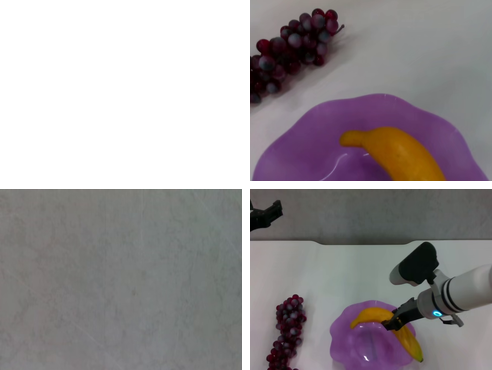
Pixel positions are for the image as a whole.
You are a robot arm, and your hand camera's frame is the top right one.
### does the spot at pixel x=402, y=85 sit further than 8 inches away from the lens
Yes.

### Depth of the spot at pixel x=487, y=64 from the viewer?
34.9 centimetres.

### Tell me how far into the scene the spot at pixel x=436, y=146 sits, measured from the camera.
25.3 centimetres.

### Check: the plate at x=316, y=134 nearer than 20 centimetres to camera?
No.

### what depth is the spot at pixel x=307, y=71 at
35.6 centimetres.

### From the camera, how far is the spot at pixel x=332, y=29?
33.6 centimetres.

